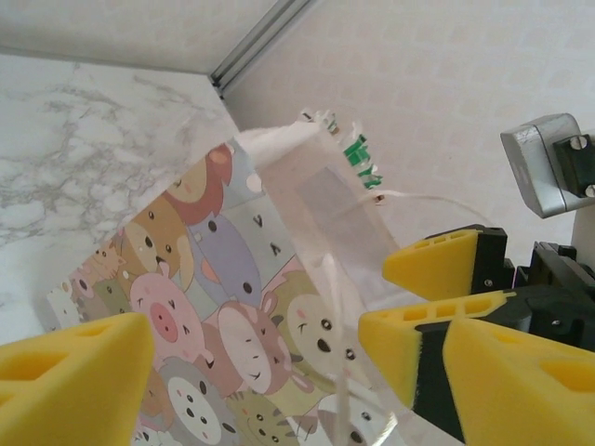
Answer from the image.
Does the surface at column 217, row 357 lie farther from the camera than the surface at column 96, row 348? yes
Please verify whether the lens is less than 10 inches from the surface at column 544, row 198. yes
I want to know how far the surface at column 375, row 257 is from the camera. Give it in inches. That's 10.1 inches.
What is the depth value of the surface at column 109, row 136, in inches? Estimated at 17.8 inches.
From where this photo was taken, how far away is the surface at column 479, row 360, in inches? Maybe 3.1 inches.
